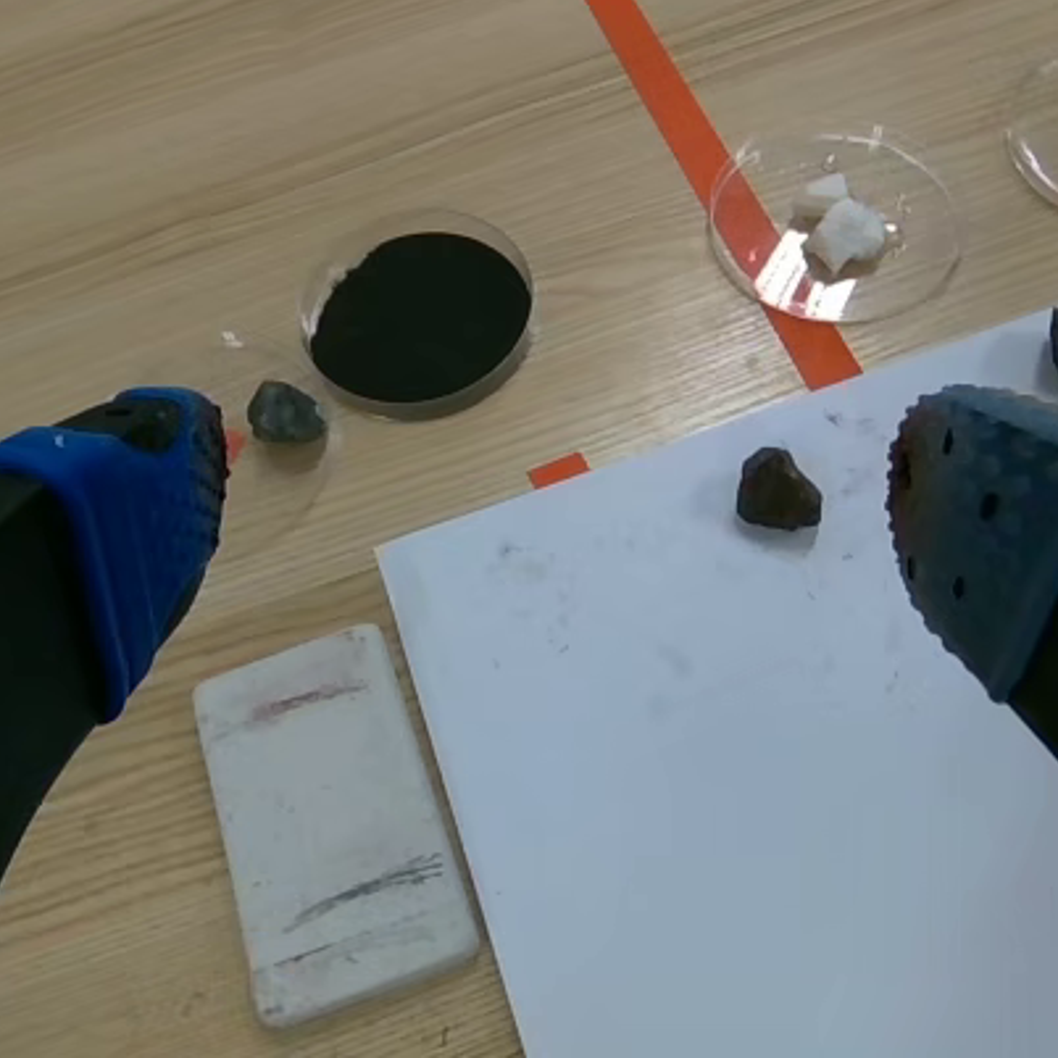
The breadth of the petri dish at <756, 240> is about nine centimetres.
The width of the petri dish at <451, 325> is nine centimetres.
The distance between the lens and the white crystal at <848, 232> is thirty-seven centimetres.
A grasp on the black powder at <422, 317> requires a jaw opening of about eight centimetres.
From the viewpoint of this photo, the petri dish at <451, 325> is thirty-eight centimetres away.
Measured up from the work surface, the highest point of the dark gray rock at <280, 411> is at two centimetres.
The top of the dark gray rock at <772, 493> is two centimetres above the work surface.
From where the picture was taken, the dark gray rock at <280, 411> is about thirty-six centimetres away.
